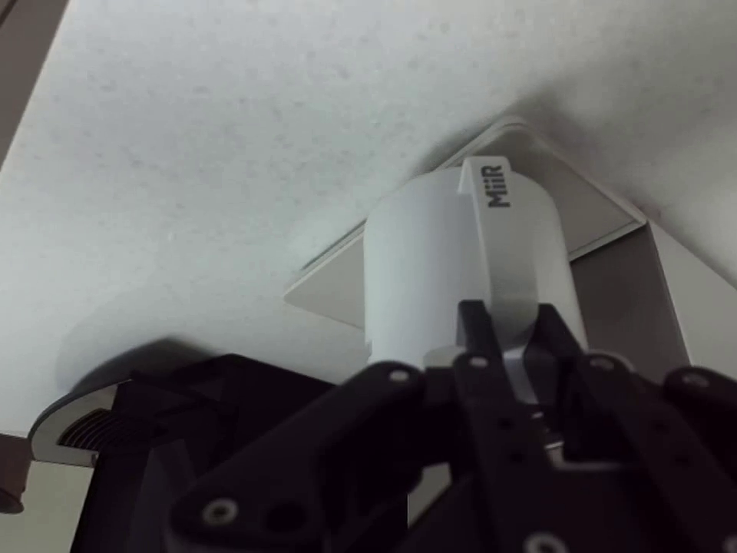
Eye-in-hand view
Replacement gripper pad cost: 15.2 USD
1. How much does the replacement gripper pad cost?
15.2 USD
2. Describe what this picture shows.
A black gripper is at the handle of a white MiiR mug, which is over a pale, square-cornered object on a light speckled surface.
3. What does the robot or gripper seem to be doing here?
It seems to be gripping a white mug by its handle, either to pick it up or to set it down.
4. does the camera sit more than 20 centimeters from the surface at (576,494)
No
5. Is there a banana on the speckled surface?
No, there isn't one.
